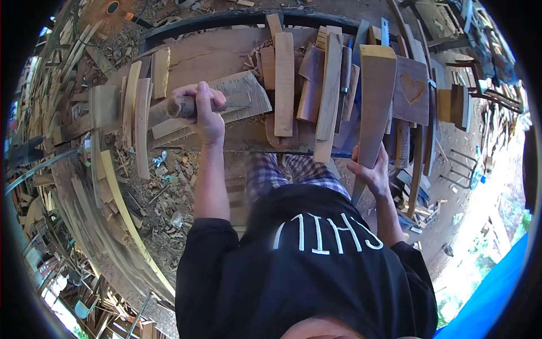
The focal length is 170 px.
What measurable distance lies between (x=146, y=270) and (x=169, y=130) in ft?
8.732

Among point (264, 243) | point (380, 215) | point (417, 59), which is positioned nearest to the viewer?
point (264, 243)

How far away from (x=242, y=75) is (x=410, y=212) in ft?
2.601

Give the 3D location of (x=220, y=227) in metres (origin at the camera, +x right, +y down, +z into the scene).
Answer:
(-0.102, 0.116, 0.328)

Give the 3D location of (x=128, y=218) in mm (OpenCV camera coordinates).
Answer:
(-1591, 535, 1392)

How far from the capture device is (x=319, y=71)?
1.331 feet

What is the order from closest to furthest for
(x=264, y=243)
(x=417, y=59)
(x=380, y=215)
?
(x=264, y=243) → (x=380, y=215) → (x=417, y=59)

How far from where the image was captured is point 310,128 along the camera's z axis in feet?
1.686

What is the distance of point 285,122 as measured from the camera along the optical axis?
0.454 metres

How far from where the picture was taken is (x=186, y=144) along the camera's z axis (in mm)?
544

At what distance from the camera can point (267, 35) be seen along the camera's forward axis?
1.371 ft

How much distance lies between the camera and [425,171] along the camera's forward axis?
47.4cm

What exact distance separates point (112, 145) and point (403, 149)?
7.584 feet

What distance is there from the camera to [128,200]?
144.2 cm

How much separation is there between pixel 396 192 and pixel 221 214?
1.525 meters

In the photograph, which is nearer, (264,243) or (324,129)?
(264,243)

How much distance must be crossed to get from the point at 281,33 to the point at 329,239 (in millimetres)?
533

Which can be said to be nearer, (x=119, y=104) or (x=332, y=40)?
(x=332, y=40)

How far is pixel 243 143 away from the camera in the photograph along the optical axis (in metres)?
0.535

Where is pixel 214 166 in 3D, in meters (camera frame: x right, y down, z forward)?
(-0.102, -0.007, 0.301)

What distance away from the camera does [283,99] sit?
441 mm

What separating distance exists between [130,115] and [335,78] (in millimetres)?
654
